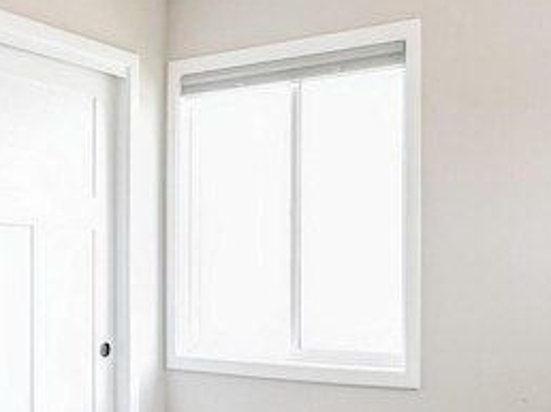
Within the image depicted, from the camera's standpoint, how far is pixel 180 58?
141 inches

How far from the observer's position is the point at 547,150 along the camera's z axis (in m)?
2.58

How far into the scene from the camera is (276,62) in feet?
10.7

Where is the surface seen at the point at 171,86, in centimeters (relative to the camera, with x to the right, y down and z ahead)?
(-45, -53, 358)

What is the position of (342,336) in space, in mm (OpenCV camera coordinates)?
(281, 537, 3101)

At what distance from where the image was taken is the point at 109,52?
3.33 m

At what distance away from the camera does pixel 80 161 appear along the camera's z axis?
3.28 meters

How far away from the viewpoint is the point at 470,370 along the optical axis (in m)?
2.68

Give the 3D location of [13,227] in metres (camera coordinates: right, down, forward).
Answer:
(-0.97, 0.09, 3.01)

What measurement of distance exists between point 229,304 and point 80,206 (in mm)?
768

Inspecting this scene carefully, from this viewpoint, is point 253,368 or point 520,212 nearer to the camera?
point 520,212

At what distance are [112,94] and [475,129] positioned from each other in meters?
1.59

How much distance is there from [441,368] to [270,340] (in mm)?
852

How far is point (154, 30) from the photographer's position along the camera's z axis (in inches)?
141

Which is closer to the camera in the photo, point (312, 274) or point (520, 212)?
point (520, 212)

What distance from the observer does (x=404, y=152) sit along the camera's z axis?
2.89 m

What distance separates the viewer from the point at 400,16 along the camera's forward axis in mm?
2945

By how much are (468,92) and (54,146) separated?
1633 mm

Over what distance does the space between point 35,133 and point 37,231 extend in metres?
0.38

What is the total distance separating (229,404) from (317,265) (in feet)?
2.37

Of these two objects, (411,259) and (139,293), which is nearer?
(411,259)
